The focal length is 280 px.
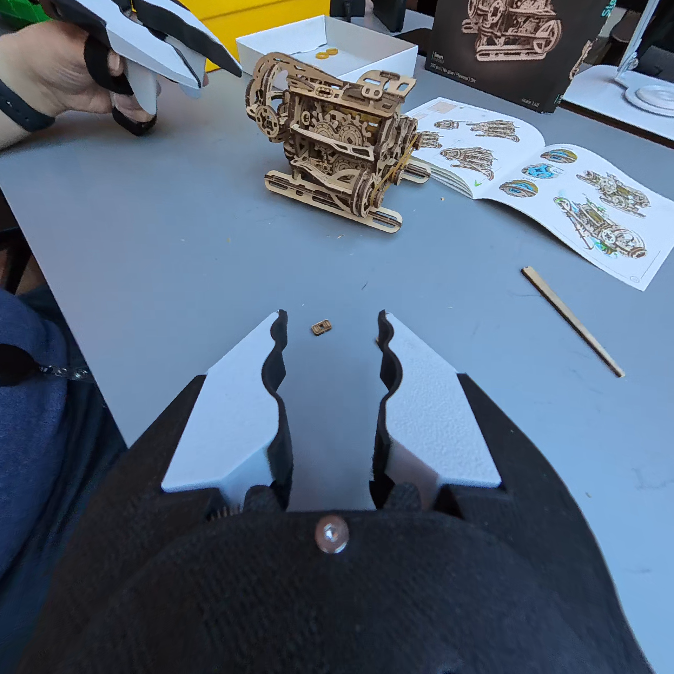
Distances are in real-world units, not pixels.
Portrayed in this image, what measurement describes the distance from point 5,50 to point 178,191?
0.559 ft

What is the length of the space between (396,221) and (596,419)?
0.610ft

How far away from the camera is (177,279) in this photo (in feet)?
0.70

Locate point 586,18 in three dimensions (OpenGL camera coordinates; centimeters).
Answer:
(25.3, 32.4, -28.7)

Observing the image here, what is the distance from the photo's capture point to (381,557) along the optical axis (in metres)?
0.05

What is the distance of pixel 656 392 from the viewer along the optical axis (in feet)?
0.57

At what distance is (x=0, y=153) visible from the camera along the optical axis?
11.63 inches

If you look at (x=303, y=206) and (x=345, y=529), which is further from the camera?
(x=303, y=206)

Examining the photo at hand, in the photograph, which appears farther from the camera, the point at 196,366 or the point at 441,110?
the point at 441,110

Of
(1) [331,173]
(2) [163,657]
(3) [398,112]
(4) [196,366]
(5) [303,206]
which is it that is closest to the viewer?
(2) [163,657]

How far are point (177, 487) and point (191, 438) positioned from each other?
1.3 centimetres

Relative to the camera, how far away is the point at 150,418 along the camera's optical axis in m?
0.16

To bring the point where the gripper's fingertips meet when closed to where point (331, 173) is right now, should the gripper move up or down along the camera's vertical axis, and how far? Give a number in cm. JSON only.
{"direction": "up", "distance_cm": 12.1}

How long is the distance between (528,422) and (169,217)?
0.32 meters

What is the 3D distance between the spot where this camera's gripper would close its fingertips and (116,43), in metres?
0.26

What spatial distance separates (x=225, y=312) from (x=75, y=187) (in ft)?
0.73

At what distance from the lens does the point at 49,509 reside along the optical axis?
222 millimetres

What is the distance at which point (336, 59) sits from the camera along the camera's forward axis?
0.44m

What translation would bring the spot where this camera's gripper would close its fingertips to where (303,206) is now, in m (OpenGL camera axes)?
(-0.030, 0.107, -0.107)

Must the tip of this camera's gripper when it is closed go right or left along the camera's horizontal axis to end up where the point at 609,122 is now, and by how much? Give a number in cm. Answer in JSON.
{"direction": "right", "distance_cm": 34.0}

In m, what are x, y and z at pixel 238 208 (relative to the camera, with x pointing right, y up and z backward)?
(-0.090, 0.117, -0.258)

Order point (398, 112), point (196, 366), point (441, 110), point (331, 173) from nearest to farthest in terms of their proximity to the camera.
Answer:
point (196, 366) < point (398, 112) < point (331, 173) < point (441, 110)

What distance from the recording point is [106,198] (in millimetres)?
262

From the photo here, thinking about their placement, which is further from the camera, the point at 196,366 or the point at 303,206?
the point at 303,206

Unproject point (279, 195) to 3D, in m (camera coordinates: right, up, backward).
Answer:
(-0.054, 0.135, -0.268)

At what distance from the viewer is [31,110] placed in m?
0.27

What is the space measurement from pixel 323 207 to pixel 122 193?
7.61 inches
